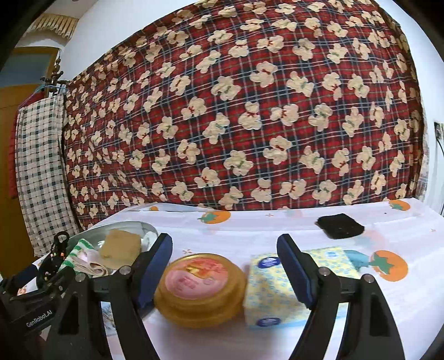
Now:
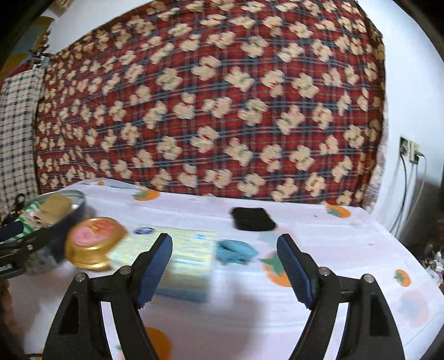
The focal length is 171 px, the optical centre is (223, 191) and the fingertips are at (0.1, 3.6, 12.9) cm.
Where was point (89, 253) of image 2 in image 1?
[209, 308]
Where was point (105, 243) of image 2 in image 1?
[227, 289]
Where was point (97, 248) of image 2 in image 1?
[219, 299]
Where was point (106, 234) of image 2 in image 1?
[220, 277]
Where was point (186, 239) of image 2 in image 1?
[324, 260]
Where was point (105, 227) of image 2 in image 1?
[210, 267]
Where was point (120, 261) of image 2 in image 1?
[266, 309]
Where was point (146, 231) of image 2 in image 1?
[274, 262]
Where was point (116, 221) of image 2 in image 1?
[220, 257]
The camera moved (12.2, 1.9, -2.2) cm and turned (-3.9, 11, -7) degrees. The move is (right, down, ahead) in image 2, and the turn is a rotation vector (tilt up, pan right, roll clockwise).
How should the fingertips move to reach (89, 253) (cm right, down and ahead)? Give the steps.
Match in image 1: (209, 308)
Lens distortion: too large to triangulate
Depth ≈ 16.2 cm
Right of the camera ≈ -17.9 cm
Down from the camera ≈ 8.3 cm
From the fingertips = (right, down, depth) - fingertips = (-17.9, 8.3, 16.2) - (0.1, 3.6, 12.9) = (-18.0, 4.7, 3.3) cm
If I closed now, would that point be between the fingertips? no
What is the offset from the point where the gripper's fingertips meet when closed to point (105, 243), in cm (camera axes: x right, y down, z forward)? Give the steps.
Match in image 1: (227, 289)
Lens distortion: too large to triangulate
Depth ≈ 18.3 cm
Right of the camera ≈ -16.2 cm
Down from the camera ≈ 7.1 cm
From the fingertips = (right, down, depth) - fingertips = (-16.2, 7.1, 18.3) - (0.1, 3.6, 12.9) = (-16.3, 3.5, 5.4) cm
If I closed now, would that point be between the fingertips? no
